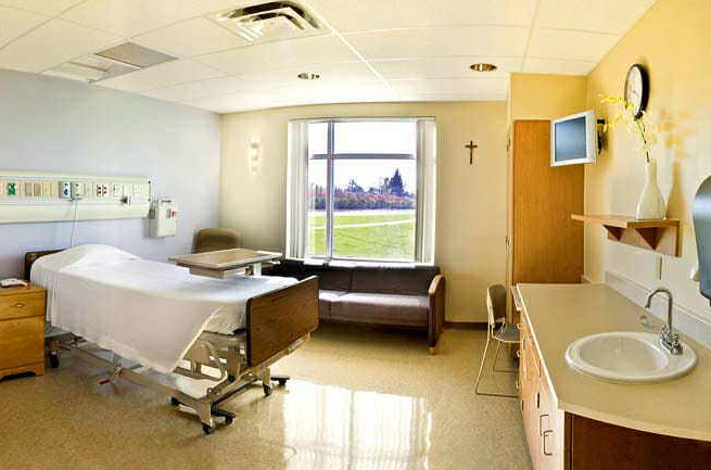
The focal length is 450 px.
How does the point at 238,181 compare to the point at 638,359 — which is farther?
the point at 238,181

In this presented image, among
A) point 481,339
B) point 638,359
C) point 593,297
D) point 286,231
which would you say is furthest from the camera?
point 286,231

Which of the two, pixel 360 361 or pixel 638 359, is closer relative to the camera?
pixel 638 359

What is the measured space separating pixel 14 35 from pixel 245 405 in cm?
297

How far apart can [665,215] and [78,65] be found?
4376mm

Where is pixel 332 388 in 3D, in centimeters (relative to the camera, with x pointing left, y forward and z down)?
(18, 347, 117)

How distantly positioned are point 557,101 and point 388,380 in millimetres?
2740

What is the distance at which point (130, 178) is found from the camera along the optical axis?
4700mm

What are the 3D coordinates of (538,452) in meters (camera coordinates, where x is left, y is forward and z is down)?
(-0.82, 2.03, 0.97)

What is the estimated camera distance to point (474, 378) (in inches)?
145

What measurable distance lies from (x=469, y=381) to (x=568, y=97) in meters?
2.51

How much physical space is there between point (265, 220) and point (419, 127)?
7.28ft

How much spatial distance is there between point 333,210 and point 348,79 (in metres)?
1.74

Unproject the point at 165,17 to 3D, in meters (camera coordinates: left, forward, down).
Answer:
(1.16, 2.78, -1.33)

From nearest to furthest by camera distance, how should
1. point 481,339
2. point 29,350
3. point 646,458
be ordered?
point 646,458 < point 29,350 < point 481,339

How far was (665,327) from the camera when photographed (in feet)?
5.97

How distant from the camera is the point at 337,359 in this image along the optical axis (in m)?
4.13

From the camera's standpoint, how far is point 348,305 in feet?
14.9

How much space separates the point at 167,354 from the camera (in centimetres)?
280

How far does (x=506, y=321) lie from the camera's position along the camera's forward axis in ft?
13.1

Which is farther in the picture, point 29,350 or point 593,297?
point 29,350

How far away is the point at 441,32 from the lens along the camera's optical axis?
296 cm

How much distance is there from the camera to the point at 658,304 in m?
2.38
